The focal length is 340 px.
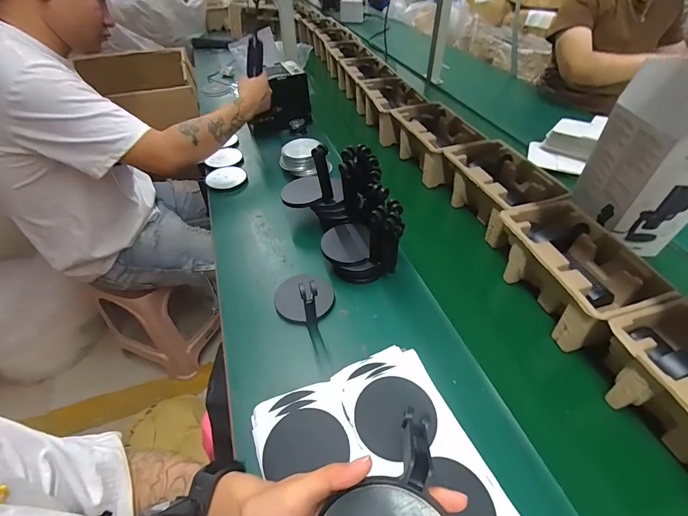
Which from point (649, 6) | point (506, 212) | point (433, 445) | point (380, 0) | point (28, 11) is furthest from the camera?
point (380, 0)

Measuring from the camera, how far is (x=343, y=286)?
60.1 centimetres

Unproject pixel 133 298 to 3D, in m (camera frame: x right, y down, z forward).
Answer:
(-0.623, 0.120, 1.012)

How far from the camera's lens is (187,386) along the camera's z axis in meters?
1.28

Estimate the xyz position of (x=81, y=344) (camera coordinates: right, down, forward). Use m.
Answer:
(-1.022, 0.338, 1.332)

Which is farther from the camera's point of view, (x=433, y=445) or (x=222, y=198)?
(x=222, y=198)

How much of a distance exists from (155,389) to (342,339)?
107.4cm

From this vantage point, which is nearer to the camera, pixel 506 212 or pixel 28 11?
pixel 506 212

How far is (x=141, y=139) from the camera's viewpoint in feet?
2.37

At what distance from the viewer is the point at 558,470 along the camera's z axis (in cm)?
47.7

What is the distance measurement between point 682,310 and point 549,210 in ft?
0.75

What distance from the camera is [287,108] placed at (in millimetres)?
1008

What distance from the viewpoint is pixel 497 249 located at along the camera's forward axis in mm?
672

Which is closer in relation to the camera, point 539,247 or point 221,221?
point 539,247

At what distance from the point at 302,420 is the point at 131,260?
28.37 inches

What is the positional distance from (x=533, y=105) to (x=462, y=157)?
1022 millimetres

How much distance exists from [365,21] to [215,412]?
2.61m

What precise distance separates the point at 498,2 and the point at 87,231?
102.91 inches

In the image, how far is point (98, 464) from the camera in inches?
12.13

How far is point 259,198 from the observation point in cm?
83.5

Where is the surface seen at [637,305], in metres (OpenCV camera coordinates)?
(0.379, 0.061, 0.443)

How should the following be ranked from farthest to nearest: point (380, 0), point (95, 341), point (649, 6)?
1. point (380, 0)
2. point (95, 341)
3. point (649, 6)

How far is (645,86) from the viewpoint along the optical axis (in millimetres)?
580
